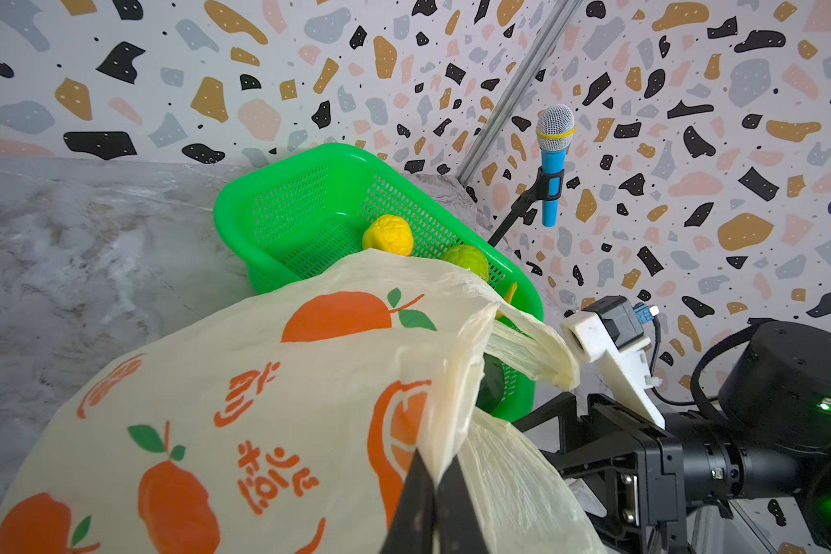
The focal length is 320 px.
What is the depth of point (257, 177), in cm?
33.7
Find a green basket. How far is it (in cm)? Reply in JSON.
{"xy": [296, 213], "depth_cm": 41.8}
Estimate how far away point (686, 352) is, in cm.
61.8
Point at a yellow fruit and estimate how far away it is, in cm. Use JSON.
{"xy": [388, 235], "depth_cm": 44.3}
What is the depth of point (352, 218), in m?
0.507
